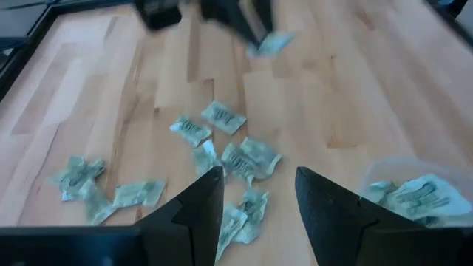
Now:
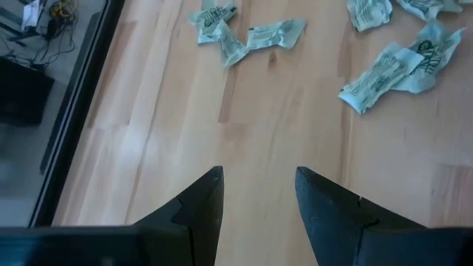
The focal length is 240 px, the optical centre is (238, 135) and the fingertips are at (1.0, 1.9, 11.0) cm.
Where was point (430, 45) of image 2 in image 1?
[251, 204]
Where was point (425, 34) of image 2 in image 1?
[247, 196]
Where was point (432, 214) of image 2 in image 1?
out of view
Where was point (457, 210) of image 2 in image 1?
out of view
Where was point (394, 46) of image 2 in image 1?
[229, 206]
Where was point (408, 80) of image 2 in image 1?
[241, 234]
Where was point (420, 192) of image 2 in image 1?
out of view
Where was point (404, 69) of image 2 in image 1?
[237, 225]
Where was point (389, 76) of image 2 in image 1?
[228, 231]
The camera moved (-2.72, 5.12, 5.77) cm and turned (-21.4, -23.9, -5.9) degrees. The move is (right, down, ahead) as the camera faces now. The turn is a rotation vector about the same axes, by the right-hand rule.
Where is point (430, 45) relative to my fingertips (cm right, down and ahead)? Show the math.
Same point in image 1: (251, 204)
Lens distortion: small
Without the rotation = (251, 204) rotated by (21.4, 23.9, 5.9) degrees = (355, 120)
Parallax in x = 355 - 430 = -75 px
Pixels from centre = 355 - 238 = 117 px
Depth = (focal length * move right - pixels from centre * move ahead) / parallax = (240 * (-2.72) - 117 * 5.77) / (-75) = (-652.8 - 675.09) / (-75) = -1327.89 / (-75) = 17.7 cm
Right of the camera ≈ 14.3 cm
Down from the camera ≈ -6.7 cm
From the fingertips = (right, down, depth) - fingertips = (14.3, -6.7, 17.7) - (1.0, 1.9, 11.0) = (13.3, -8.6, 6.7) cm
Between the fingers? no
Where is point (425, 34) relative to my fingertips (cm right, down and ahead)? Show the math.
Same point in image 1: (247, 196)
Lens distortion: small
Without the rotation = (247, 196) rotated by (21.4, 23.9, 5.9) degrees = (352, 112)
Parallax in y = 112 - 34 = 78 px
Pixels from centre = 112 - 135 = -23 px
Depth = (focal length * move down - pixels from centre * move ahead) / parallax = (240 * 5.12 - (-23) * 5.77) / 78 = (1228.8 - (-132.71)) / 78 = 1361.51 / 78 = 17.5 cm
Right of the camera ≈ 13.8 cm
Down from the camera ≈ -7.4 cm
From the fingertips = (right, down, depth) - fingertips = (13.8, -7.4, 17.5) - (1.0, 1.9, 11.0) = (12.8, -9.3, 6.5) cm
Between the fingers? no
